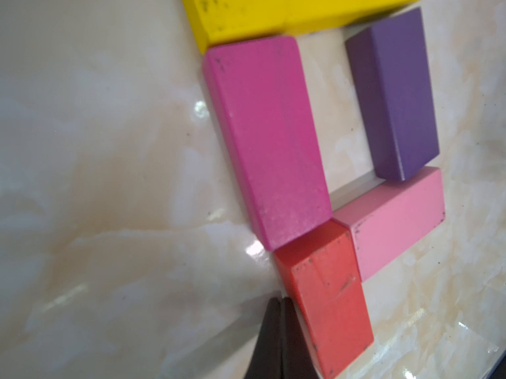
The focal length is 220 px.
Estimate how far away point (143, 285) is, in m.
0.073
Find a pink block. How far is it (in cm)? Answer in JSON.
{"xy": [254, 75], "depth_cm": 6.3}
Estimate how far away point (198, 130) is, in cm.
7.3
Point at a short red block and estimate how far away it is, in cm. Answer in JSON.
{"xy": [316, 262], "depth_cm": 8.3}
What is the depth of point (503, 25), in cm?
13.7
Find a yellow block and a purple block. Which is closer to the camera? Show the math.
Yellow block: pixel (228, 17), depth ≈ 5.7 cm
Purple block: pixel (386, 50), depth ≈ 8.2 cm
Comparison: 5.7 < 8.2
Closer to the camera: yellow block
